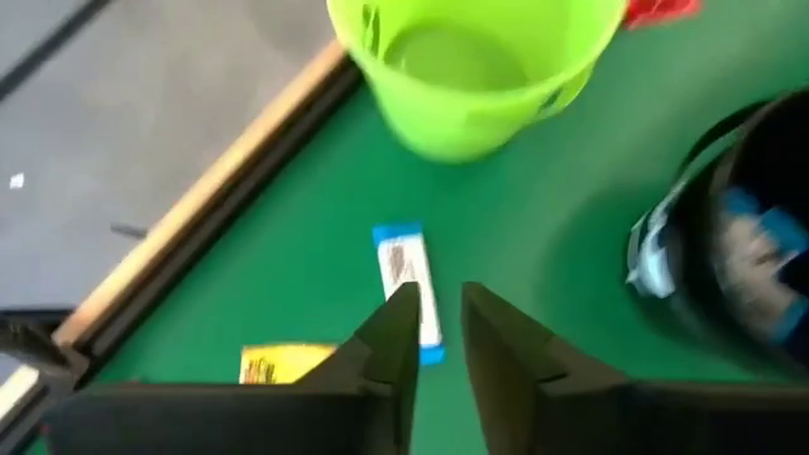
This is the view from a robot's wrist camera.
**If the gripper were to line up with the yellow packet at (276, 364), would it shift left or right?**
Should be left.

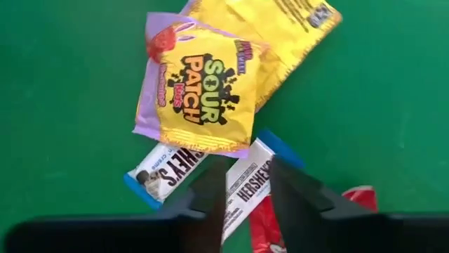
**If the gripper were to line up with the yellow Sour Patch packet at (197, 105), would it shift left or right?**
Should be left.

